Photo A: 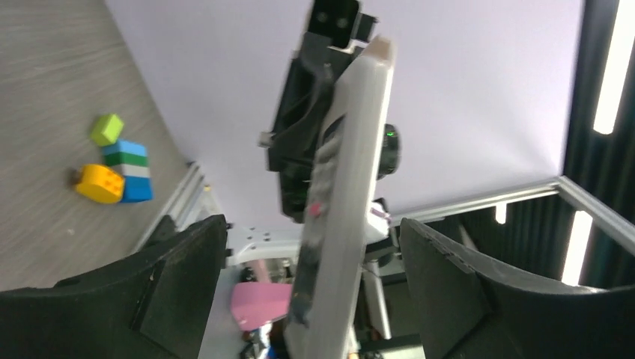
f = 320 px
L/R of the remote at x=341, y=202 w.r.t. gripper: right
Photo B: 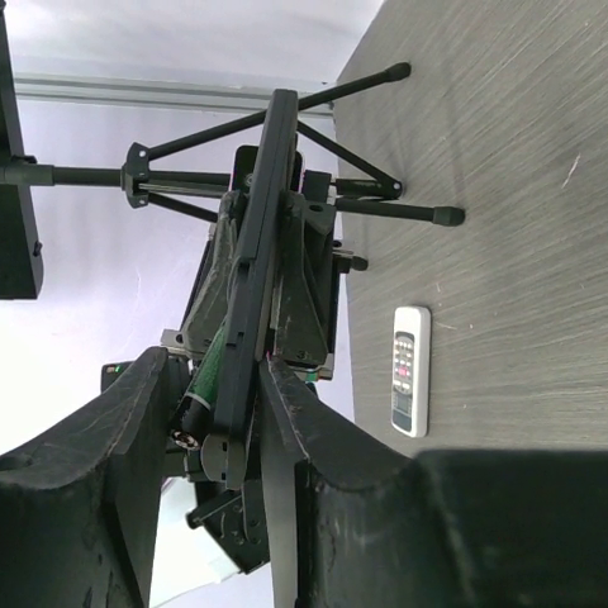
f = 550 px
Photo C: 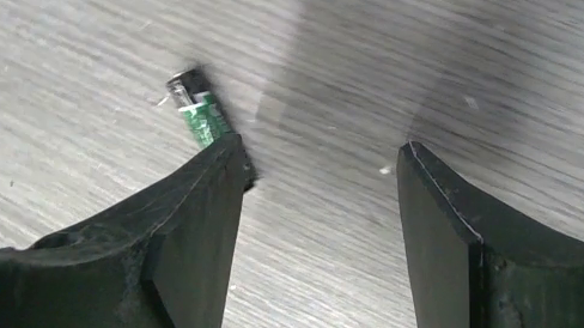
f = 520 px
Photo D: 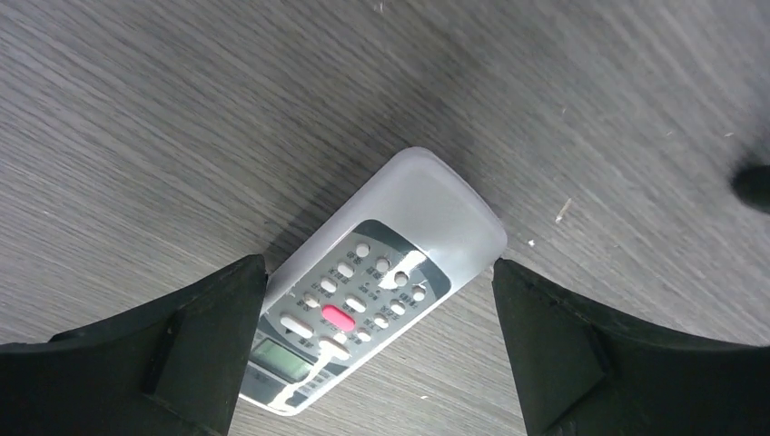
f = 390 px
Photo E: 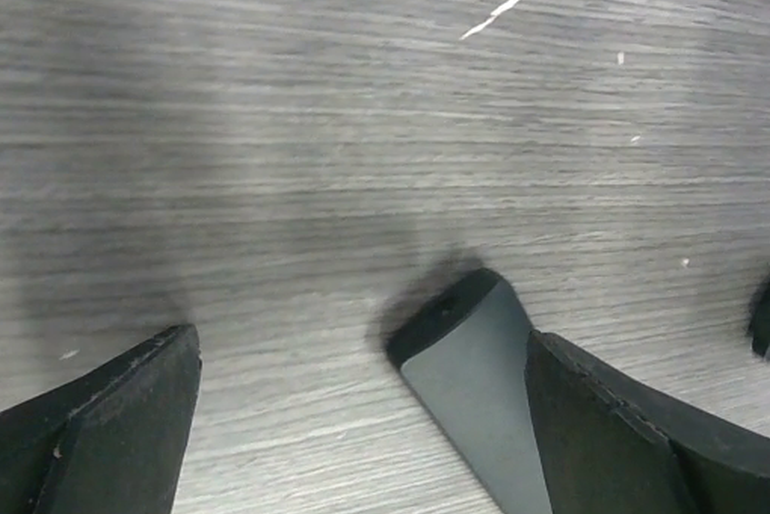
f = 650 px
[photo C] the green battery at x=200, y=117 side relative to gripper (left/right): left
